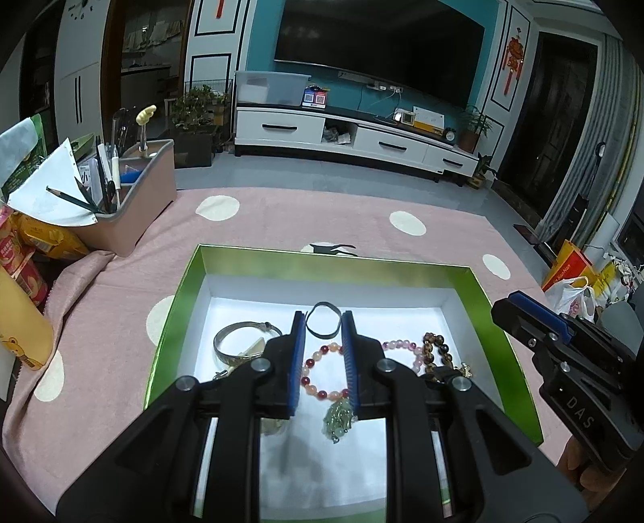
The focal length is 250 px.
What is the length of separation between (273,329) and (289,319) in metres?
0.022

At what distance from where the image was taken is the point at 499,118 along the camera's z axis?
1.757 meters

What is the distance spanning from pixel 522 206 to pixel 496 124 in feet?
2.940

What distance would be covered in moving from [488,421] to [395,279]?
192mm

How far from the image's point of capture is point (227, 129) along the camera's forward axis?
1.555 m

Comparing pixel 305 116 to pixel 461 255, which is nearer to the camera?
pixel 461 255

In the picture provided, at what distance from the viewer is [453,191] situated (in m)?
1.900

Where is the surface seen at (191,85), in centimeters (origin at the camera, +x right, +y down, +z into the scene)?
(-100.2, -130.4, 136.5)

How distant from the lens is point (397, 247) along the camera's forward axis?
0.367 metres

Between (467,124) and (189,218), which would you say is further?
(467,124)

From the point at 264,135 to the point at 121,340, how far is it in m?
1.625

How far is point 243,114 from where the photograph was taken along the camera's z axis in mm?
1382

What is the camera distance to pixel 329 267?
0.719ft

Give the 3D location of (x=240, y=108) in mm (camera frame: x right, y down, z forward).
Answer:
(-534, -953, 1346)

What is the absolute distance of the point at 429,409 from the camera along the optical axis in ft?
0.213

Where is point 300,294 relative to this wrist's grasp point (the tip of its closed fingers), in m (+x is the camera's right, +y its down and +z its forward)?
(-0.021, 0.003, 0.109)

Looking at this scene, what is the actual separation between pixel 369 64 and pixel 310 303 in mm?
1931

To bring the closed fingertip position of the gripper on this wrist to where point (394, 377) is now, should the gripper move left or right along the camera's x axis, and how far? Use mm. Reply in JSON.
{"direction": "right", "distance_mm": 24}

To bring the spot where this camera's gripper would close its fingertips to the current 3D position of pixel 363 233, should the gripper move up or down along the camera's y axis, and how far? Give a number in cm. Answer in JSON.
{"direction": "up", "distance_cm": 6.9}

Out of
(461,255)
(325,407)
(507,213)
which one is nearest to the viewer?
(325,407)

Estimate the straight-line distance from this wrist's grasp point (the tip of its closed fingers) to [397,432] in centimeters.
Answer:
8.4

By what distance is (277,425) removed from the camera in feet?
0.523

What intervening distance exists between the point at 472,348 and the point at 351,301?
14.2cm

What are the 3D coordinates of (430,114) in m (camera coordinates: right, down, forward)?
(0.936, -1.217, 1.750)

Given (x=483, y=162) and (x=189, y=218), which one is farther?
(x=483, y=162)

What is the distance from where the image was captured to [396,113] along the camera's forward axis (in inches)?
68.11

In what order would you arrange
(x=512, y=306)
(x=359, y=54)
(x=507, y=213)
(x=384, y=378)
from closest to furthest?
(x=384, y=378) < (x=512, y=306) < (x=359, y=54) < (x=507, y=213)
